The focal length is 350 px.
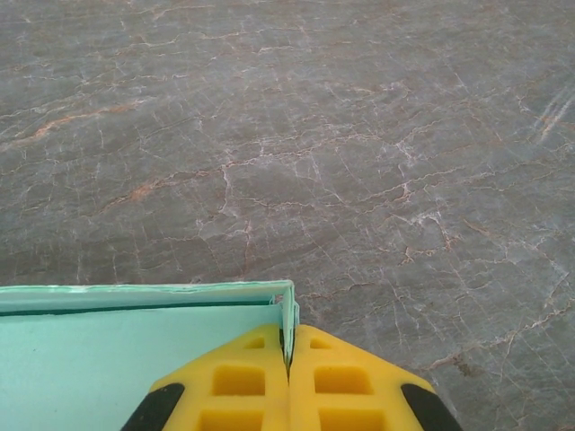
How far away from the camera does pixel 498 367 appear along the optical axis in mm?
196

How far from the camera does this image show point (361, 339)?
20.2 cm

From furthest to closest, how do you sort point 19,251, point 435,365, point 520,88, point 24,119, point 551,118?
1. point 520,88
2. point 551,118
3. point 24,119
4. point 19,251
5. point 435,365

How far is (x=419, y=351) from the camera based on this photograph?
19.9cm

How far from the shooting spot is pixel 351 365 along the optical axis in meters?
0.07

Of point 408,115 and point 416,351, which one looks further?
point 408,115

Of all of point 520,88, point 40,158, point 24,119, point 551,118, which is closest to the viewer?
point 40,158

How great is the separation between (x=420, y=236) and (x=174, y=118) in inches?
8.74

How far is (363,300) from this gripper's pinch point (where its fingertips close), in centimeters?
13.1

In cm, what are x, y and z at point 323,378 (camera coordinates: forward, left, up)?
(7.2, -0.7, -3.4)

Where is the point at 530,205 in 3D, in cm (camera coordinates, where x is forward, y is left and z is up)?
(26.5, -18.2, 0.6)

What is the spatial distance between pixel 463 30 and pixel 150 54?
357 millimetres

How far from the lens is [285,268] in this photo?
225mm

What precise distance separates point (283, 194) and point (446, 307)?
0.433ft

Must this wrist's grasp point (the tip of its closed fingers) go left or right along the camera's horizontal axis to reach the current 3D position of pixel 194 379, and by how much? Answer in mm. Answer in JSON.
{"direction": "left", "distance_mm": 18}

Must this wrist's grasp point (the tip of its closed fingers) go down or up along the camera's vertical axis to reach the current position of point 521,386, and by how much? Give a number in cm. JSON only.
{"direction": "down", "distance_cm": 6.0}

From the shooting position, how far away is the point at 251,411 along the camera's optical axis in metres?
0.06

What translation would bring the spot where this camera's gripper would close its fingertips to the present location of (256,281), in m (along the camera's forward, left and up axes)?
(0.126, 0.022, -0.008)

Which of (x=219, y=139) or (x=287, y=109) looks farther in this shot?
(x=287, y=109)

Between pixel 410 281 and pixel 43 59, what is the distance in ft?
1.29

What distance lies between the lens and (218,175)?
0.27 metres

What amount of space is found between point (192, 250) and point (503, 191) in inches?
9.34

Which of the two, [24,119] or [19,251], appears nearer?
[19,251]

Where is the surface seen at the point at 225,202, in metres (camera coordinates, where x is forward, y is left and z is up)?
(0.253, 0.048, 0.007)

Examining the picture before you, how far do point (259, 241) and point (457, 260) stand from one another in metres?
0.13

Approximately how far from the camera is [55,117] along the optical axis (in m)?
0.30

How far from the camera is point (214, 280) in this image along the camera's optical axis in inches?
8.60
